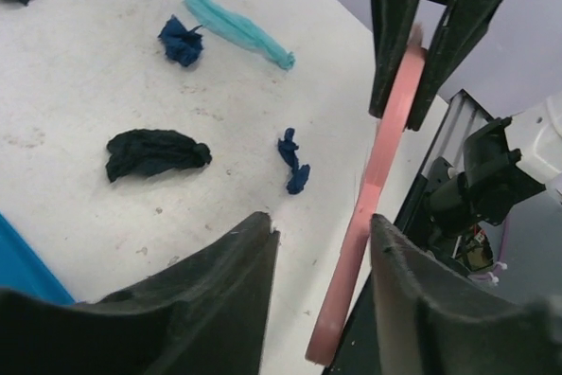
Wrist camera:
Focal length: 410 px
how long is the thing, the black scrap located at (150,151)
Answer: 8.0 cm.
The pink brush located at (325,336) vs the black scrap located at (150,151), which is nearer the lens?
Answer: The pink brush.
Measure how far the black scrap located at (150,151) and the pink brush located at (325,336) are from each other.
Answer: 27.9 cm.
